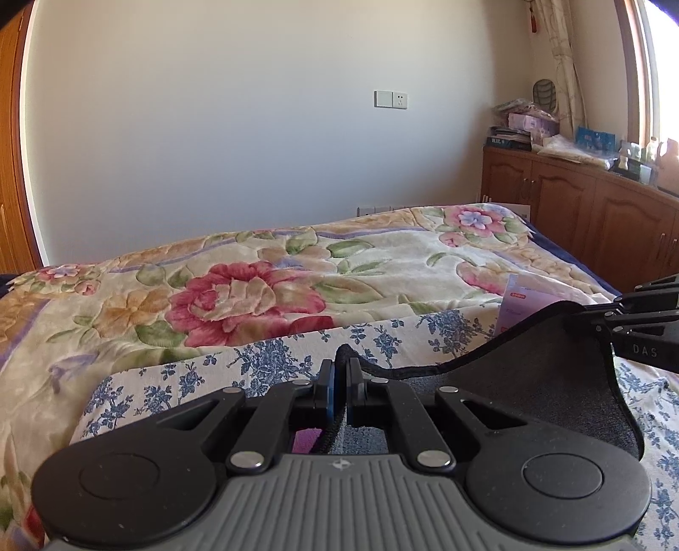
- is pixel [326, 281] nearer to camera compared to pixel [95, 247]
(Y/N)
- Y.
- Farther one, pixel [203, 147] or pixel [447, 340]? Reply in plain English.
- The more distant is pixel [203, 147].
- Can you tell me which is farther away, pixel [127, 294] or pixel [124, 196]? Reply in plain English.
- Pixel [124, 196] is further away.
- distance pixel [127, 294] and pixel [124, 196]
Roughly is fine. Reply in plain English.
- Around 103 centimetres, point to point.
